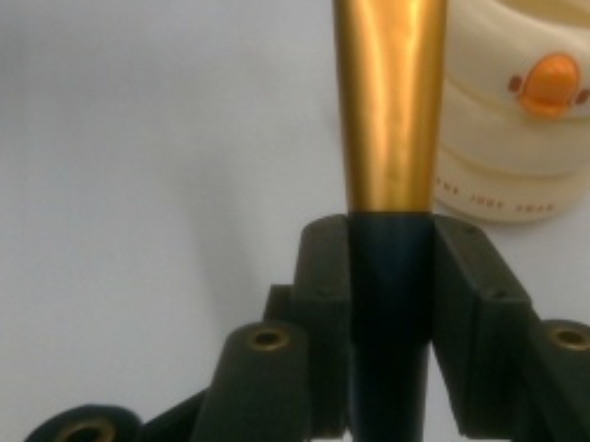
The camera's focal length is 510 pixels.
[request] Please report the distance between the lens and point x=471, y=264.
[reply] 2.9 inches or so.
[request] If I'm looking through this camera, how far away is point x=497, y=135?
[reply] Maybe 7.5 inches.
[request] Taking depth into account, what's the distance between point x=71, y=323 and point x=570, y=292?
[reply] 8.2 inches
